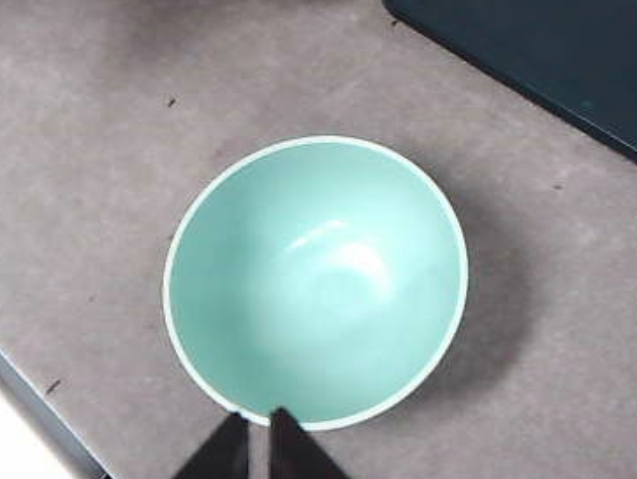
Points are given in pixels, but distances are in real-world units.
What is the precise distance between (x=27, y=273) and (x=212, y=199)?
4.80 inches

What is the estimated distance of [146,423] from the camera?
1.167ft

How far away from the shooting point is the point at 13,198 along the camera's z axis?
0.41 m

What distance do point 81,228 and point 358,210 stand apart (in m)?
0.14

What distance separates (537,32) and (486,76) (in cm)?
3.0

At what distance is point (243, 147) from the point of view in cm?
39.8

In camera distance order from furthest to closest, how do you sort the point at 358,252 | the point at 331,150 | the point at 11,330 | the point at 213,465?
1. the point at 11,330
2. the point at 358,252
3. the point at 331,150
4. the point at 213,465

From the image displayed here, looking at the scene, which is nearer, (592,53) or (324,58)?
(592,53)

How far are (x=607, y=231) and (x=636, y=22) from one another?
102 millimetres

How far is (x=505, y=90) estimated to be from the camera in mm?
379

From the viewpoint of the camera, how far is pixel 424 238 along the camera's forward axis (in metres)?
0.34

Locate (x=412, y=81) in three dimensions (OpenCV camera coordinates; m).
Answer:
(0.045, -0.077, 0.391)

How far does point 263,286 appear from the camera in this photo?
36.1 cm

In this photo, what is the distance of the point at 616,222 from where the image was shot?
0.35 metres

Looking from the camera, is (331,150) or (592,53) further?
(592,53)

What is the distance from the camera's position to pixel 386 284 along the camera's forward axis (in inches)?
13.99

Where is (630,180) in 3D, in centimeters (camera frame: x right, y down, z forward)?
(13.2, -2.5, 35.1)

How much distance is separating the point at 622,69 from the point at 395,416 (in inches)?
7.24

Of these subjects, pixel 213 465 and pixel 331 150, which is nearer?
pixel 213 465

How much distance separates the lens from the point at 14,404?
37.1cm

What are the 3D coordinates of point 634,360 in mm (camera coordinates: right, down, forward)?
(124, 48, 325)

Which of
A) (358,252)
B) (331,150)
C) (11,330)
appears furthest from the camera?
(11,330)
